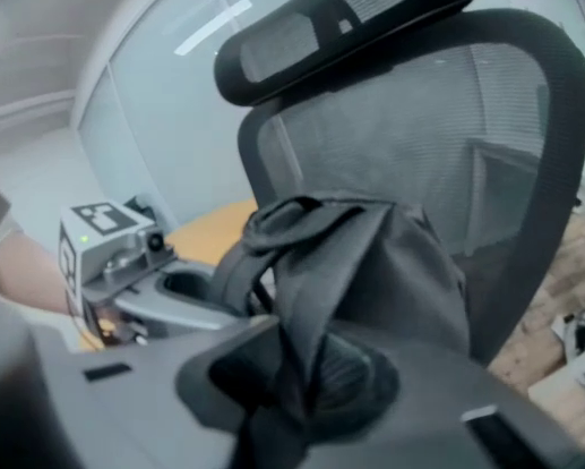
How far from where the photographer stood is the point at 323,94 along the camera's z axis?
0.212m

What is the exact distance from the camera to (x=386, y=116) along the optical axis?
0.180m

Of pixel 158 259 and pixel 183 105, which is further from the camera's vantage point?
pixel 183 105

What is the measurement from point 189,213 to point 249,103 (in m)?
1.161

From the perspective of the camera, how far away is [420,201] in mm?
195

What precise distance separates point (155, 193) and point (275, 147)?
1346mm

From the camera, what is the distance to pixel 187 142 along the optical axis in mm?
872

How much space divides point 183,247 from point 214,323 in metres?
0.663

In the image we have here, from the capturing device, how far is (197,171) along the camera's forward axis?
3.168ft

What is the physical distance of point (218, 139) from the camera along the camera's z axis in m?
0.840

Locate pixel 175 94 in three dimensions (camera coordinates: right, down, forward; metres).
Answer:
(-0.683, -0.834, 0.719)

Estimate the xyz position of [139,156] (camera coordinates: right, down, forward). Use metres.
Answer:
(-1.172, -0.604, 0.978)

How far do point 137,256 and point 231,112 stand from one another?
93.6 cm

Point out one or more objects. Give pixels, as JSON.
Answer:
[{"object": "bag", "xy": [386, 254]}]

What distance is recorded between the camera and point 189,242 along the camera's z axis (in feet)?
2.120

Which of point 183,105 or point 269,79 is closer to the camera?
point 269,79

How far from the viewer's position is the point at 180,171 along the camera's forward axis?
3.235 feet
